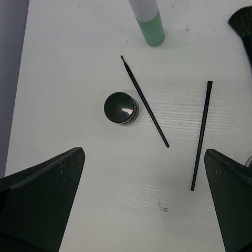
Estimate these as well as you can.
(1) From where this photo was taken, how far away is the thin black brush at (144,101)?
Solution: 0.315 meters
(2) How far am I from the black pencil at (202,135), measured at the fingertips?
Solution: 0.168 meters
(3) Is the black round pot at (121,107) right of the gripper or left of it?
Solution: Left
